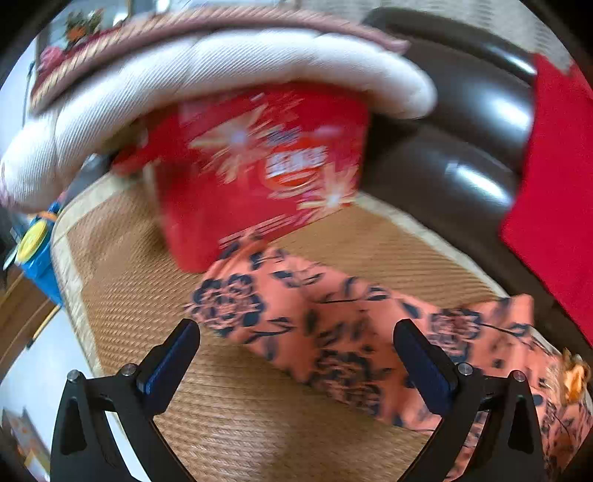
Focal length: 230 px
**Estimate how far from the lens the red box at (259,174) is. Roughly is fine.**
approximately 21 centimetres

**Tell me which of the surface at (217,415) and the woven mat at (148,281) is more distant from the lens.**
the woven mat at (148,281)

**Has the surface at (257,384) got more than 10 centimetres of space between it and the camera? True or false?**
true

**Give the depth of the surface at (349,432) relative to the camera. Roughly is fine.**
approximately 14 centimetres

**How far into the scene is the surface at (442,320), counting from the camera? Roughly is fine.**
approximately 20 centimetres

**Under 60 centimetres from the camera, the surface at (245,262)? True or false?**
true

